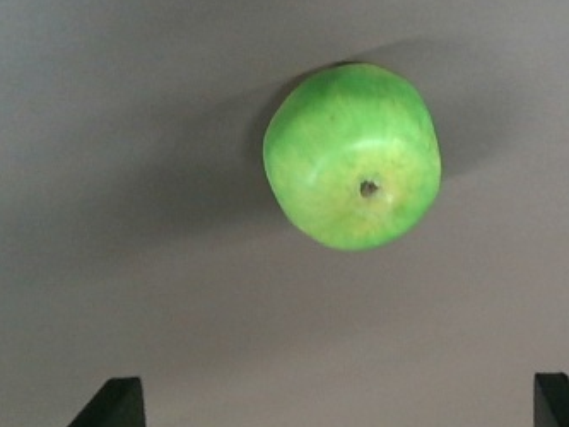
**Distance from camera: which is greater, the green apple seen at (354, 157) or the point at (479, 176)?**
The point at (479, 176)

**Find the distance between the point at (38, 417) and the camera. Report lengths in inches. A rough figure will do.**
17 in

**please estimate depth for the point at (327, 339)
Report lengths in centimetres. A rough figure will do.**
39 cm

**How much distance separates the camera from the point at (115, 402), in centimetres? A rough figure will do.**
15 cm

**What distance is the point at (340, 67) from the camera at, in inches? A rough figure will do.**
12 in

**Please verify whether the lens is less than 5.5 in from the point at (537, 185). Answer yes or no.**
No

